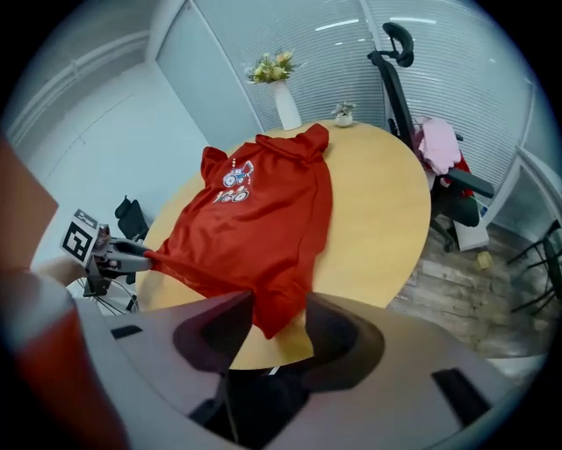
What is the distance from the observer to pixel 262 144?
334 mm

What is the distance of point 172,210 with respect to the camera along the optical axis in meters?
0.458

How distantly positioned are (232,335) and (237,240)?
144 mm

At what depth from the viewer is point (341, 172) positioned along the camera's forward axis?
0.744 ft

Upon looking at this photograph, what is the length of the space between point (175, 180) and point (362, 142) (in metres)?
2.243

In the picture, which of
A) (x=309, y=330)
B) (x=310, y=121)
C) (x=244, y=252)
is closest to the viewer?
(x=309, y=330)

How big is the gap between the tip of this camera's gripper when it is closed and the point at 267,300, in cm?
2.3

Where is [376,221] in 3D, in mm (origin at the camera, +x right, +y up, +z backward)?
(125, 6, -145)

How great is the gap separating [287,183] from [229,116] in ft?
5.227

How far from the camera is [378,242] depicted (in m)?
0.130

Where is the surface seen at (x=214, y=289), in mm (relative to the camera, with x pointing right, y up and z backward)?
(-77, -77, -145)

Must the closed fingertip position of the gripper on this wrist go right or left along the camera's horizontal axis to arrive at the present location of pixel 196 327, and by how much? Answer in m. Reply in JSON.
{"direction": "left", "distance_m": 0.028}

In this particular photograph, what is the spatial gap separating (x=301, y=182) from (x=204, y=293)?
0.762 feet

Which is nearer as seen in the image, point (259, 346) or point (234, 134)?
point (259, 346)

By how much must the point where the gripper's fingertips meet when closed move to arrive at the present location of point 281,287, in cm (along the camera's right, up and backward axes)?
(1.1, -0.8, -1.9)

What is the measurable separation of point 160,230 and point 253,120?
4.377ft

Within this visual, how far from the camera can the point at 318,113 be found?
81.8 cm

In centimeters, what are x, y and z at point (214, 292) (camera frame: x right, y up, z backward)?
(-7.7, -8.1, -14.5)

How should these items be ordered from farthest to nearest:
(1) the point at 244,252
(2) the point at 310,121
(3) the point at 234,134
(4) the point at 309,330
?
1. (3) the point at 234,134
2. (2) the point at 310,121
3. (1) the point at 244,252
4. (4) the point at 309,330

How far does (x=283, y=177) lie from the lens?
0.261m

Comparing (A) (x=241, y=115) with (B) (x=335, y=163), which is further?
(A) (x=241, y=115)

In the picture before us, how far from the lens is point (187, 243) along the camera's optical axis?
0.243 metres

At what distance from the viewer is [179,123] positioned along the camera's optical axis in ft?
4.333

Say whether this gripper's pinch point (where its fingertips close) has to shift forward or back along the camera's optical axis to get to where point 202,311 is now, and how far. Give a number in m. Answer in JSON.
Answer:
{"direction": "back", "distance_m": 0.052}

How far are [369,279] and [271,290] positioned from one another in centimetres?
10.0

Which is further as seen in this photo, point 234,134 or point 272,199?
point 234,134

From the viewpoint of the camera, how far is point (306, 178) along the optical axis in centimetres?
23.3
